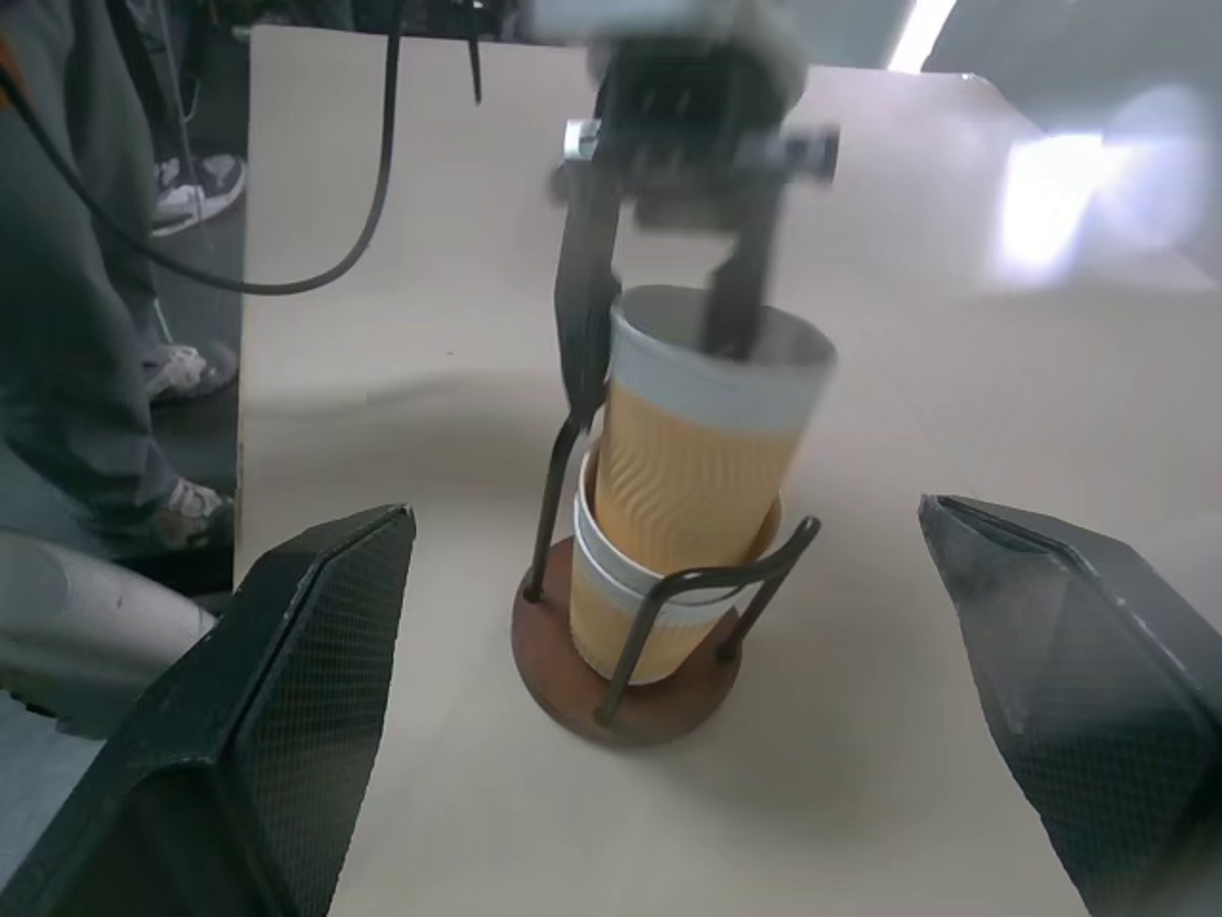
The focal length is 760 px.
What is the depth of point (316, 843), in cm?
6.9
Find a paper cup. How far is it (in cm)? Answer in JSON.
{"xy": [701, 430], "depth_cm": 21.0}
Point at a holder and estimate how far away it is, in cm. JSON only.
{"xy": [604, 711], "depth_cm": 29.8}
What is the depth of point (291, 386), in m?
0.400
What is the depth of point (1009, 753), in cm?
8.2
